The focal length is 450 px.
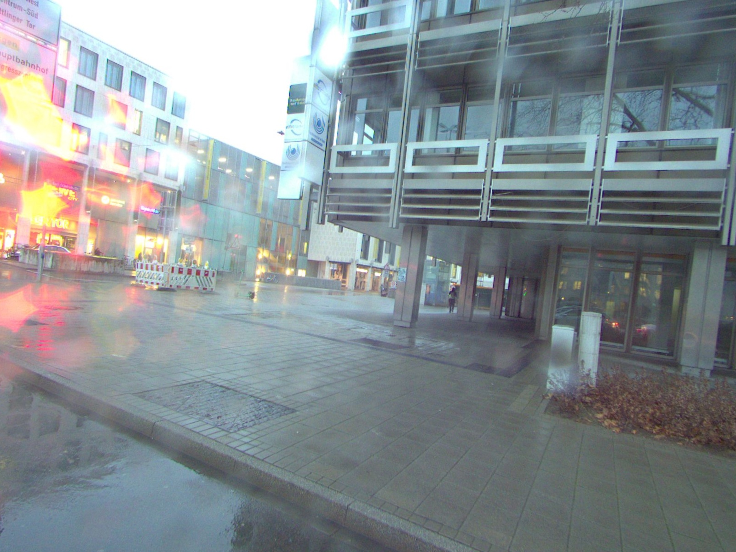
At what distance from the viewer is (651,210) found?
10.3m

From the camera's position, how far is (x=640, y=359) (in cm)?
1253

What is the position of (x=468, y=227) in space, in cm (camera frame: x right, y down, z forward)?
(288, -135, 1326)

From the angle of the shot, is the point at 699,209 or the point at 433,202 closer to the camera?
the point at 699,209

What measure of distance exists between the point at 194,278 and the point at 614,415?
689 inches

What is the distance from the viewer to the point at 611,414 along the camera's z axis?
6.15m

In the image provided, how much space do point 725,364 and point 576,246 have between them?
208 inches

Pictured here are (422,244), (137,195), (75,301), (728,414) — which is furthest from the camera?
(137,195)

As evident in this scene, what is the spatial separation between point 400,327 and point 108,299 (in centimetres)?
871

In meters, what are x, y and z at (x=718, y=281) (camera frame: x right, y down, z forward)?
(8.13, 0.14, 10.84)

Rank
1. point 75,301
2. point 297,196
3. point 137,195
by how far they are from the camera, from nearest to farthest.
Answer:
1. point 75,301
2. point 297,196
3. point 137,195

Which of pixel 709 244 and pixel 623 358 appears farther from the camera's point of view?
pixel 623 358

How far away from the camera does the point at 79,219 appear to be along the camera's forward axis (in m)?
43.7

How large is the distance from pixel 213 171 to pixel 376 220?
173 feet

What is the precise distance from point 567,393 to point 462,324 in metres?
11.9

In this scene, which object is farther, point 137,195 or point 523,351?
point 137,195

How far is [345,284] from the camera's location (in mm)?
79698

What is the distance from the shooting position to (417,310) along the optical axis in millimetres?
14412

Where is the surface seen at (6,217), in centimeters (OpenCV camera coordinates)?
(-3938, -616, 4818)

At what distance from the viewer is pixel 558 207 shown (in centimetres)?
1209

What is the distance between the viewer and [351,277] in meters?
75.1

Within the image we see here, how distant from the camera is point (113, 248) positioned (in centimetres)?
4988

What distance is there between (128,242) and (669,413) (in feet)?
170
